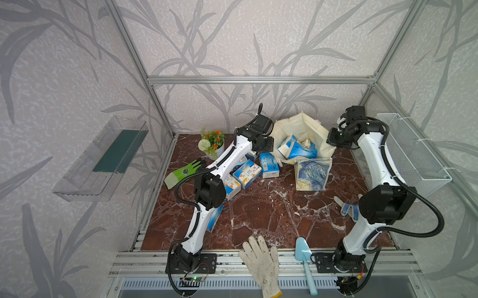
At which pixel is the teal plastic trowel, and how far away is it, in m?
(303, 253), 0.774 m
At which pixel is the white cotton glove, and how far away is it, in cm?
(265, 268), 72.2 cm
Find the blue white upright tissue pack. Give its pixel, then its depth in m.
(269, 164), 0.974 m
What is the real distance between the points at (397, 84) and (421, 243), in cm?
68.7
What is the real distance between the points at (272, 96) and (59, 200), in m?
0.987
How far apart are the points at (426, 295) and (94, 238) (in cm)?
125.6
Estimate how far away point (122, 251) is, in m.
0.812
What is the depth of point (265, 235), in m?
0.825
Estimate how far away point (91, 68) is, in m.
0.655
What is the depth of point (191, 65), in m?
0.920
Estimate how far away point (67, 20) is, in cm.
57.2
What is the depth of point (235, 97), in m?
1.070
